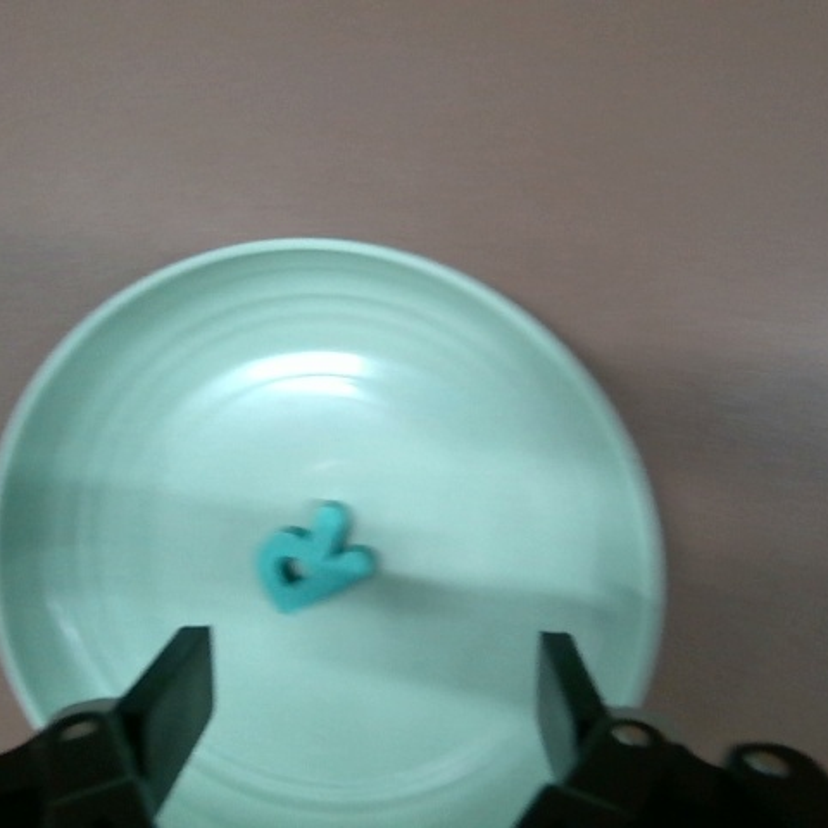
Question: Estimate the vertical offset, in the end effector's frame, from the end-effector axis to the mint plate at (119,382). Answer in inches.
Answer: up 2.8 inches

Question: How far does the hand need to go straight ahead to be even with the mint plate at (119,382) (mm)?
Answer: 47 millimeters

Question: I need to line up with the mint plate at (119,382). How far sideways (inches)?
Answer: left 3.2 inches

